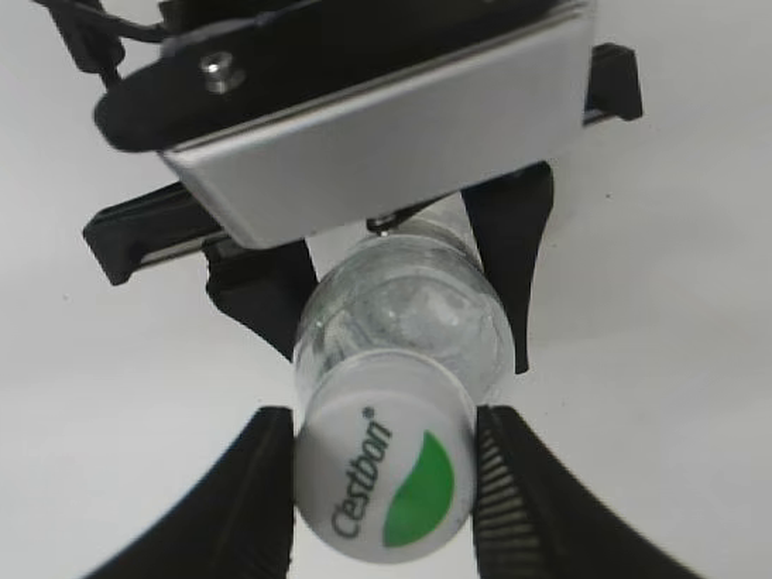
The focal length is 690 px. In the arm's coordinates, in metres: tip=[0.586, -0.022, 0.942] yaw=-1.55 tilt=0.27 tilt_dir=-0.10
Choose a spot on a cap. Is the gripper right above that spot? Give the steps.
Cap: pixel (383, 478)
Where the gripper would land: (386, 459)
Gap right in the picture ≈ -0.001 m
Gap up in the picture ≈ -0.002 m
Picture right, in the arm's axes = (cos(yaw), sin(yaw)) = (cos(-1.55), sin(-1.55)) = (0.021, -1.000)
Picture up, in the arm's axes = (-sin(yaw), cos(yaw)) = (1.000, 0.021)
Move = gap right × picture right + gap up × picture up = -0.001 × (0.021, -1.000) + (-0.002) × (1.000, 0.021) = (-0.002, 0.001) m
Goal = tip + move = (0.586, -0.022) + (-0.002, 0.001) = (0.584, -0.021) m
Length of the move = √((-0.002)² + 0.001²) = 0.002 m
Lined up (within 0.02 m)? 0.002 < 0.02, so yes
